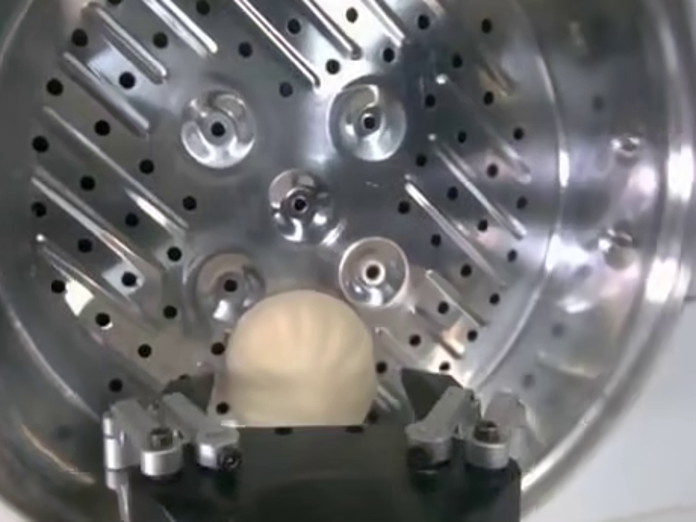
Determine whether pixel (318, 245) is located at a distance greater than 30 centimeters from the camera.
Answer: Nope
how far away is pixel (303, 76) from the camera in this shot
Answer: 23.3 centimeters
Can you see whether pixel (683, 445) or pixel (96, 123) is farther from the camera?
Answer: Pixel (683, 445)
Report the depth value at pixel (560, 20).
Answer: 24.7 centimeters
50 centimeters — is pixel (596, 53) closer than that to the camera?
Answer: Yep
